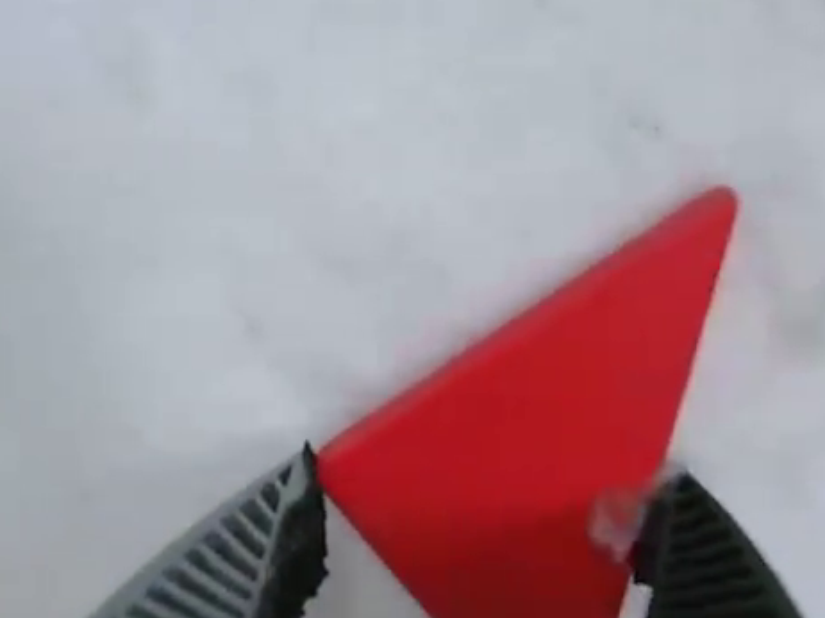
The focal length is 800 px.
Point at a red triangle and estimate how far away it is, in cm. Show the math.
Pixel: (468, 479)
Edges: (390, 404), (647, 479)
Span in the image = √((647 − 390)² + (479 − 404)²) = 268 px
Physical span ≈ 3.8 cm
Depth = focal length × physical span / span in the image = 800 × 3.8 / 268 = 11.3 cm
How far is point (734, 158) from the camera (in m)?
0.104
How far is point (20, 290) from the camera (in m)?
0.118
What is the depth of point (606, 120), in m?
0.104
